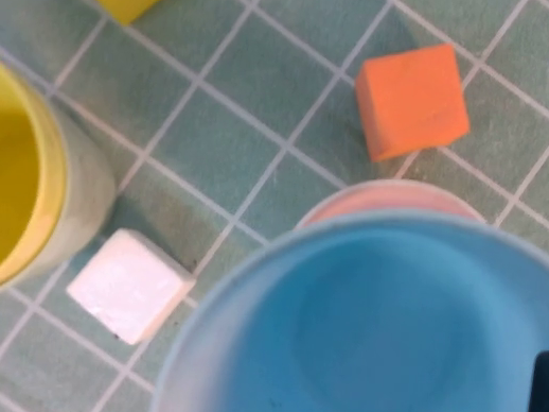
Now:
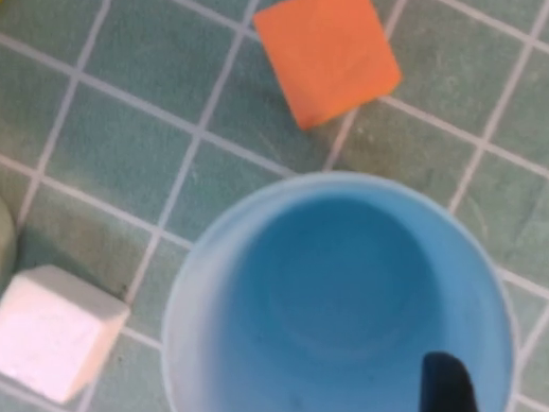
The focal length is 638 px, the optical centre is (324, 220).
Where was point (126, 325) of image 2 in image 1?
[188, 295]
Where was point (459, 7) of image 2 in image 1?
[513, 90]
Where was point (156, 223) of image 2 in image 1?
[233, 213]
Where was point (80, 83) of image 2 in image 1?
[198, 88]
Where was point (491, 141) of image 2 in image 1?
[520, 199]
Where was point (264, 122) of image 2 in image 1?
[341, 148]
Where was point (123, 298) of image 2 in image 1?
[191, 271]
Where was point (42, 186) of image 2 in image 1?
[146, 165]
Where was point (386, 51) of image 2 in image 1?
[460, 107]
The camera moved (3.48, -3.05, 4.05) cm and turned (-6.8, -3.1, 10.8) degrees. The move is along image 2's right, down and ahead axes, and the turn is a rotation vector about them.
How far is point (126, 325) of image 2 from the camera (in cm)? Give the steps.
In image 1: (188, 295)
Lens distortion: small
With the camera's turn undone = (188, 295) rotated by (6.8, 3.1, -10.8) degrees = (234, 239)
Disparity in x = 234 - 126 = 108 px
Pixels from centre = 234 - 324 = -90 px
Depth = (focal length * move right - pixels from centre * move ahead) / disparity = (638 * 3.48 - (-90) * 4.05) / 108 = (2220.24 - (-364.5)) / 108 = 2584.74 / 108 = 23.9 cm
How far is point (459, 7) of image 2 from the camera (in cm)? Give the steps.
In image 1: (513, 90)
Lens distortion: small
With the camera's turn undone = (513, 90) rotated by (6.8, 3.1, -10.8) degrees = (522, -33)
Disparity in x = 522 - 459 = 63 px
Pixels from centre = 522 - 324 = 198 px
Depth = (focal length * move right - pixels from centre * move ahead) / disparity = (638 * 3.48 - 198 * 4.05) / 63 = (2220.24 - 801.9) / 63 = 1418.34 / 63 = 22.5 cm
